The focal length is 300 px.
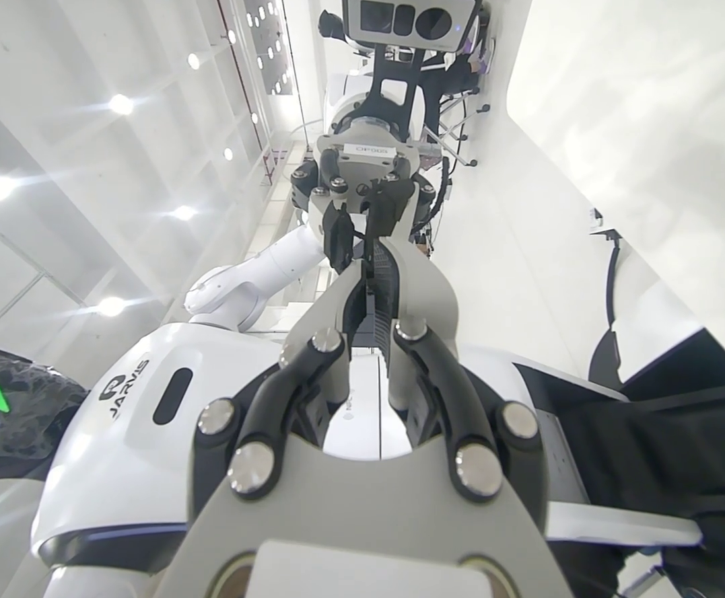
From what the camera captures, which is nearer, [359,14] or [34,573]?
[359,14]

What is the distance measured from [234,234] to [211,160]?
149.5cm

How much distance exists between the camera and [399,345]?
88 mm

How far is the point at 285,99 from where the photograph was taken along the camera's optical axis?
634.0 cm

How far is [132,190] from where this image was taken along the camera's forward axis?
4242mm

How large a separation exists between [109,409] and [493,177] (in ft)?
8.519

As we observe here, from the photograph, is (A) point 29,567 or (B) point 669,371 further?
(A) point 29,567

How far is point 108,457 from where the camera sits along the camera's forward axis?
369 mm

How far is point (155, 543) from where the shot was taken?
0.393 m

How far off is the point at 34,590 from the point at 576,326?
17.532 ft

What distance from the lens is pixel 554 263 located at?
5.067 ft

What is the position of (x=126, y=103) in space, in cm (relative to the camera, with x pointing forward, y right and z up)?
(393.1, -331.4, 275.5)

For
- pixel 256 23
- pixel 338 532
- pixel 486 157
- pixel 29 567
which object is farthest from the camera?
pixel 256 23

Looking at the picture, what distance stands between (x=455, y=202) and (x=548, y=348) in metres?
2.264

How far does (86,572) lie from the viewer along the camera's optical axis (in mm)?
384

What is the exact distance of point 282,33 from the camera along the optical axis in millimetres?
5393

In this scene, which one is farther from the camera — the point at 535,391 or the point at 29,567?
the point at 29,567

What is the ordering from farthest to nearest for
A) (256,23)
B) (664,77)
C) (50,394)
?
1. (256,23)
2. (50,394)
3. (664,77)

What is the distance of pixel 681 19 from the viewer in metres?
0.218

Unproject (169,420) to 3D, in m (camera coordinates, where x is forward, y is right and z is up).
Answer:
(0.399, -0.235, -0.143)

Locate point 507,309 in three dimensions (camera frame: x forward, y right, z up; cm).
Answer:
(213.0, 103.0, -5.9)

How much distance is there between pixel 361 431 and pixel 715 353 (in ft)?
2.064

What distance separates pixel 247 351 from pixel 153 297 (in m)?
5.407
